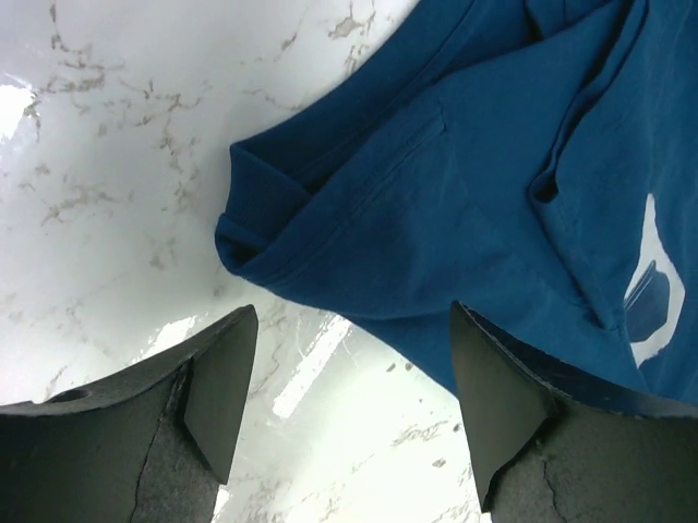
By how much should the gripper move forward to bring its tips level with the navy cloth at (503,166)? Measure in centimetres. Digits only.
7.8

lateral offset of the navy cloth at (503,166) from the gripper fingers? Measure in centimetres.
right: 7.0

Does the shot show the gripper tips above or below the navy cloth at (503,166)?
below

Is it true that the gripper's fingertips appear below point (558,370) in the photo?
no

